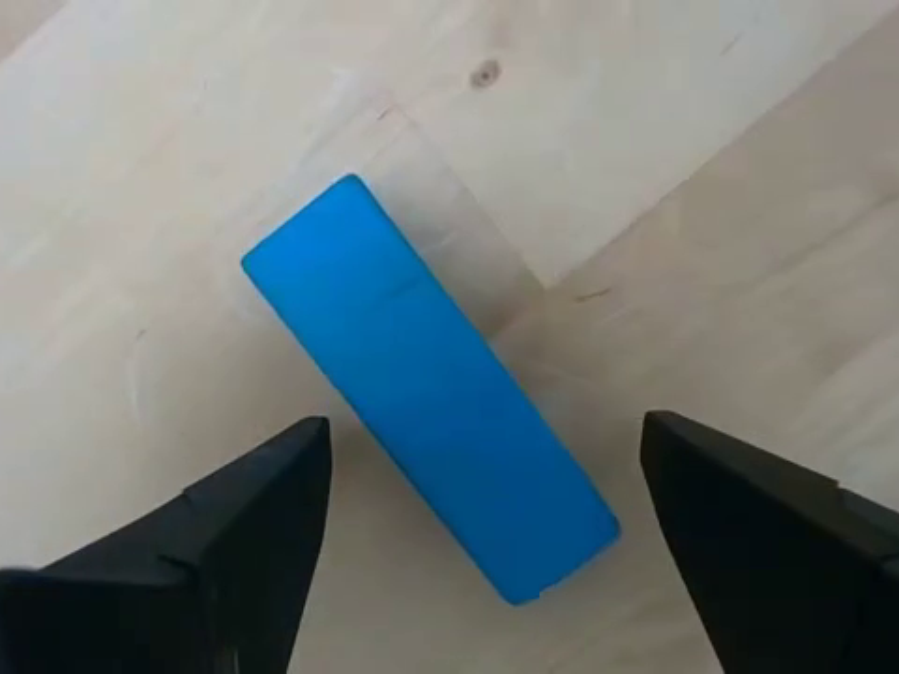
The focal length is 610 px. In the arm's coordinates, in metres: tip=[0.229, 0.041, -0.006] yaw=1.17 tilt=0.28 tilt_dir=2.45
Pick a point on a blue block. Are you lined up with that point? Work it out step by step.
Blue block: pixel (429, 470)
Going straight down, the gripper lands at: (480, 448)
Error right in the picture ≈ -0.010 m
Error up in the picture ≈ 0.000 m
Picture right, in the arm's axes = (cos(yaw), sin(yaw)) = (cos(1.17), sin(1.17)) = (0.390, 0.921)
Picture up, in the arm's axes = (-sin(yaw), cos(yaw)) = (-0.921, 0.390)
Move = error right × picture right + error up × picture up = -0.010 × (0.390, 0.921) + 0.000 × (-0.921, 0.390) = (-0.004, -0.009) m
New position = tip + move = (0.229, 0.041) + (-0.004, -0.009) = (0.225, 0.032) m
Length of the move = √((-0.004)² + (-0.009)²) = 0.010 m
Lined up (within 0.02 m)? 0.010 < 0.02, so yes
